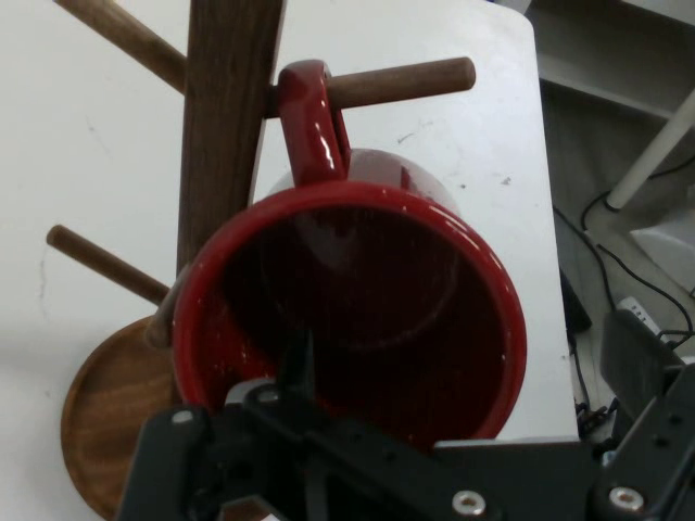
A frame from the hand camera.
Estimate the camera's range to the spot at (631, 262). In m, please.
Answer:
1.340 metres
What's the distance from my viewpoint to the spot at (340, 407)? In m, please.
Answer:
0.239 metres
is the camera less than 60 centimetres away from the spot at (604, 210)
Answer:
No
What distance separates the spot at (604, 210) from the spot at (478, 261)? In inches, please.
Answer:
52.8 inches
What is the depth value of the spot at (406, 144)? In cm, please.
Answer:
58.7 centimetres
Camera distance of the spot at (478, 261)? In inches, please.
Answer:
6.9 inches
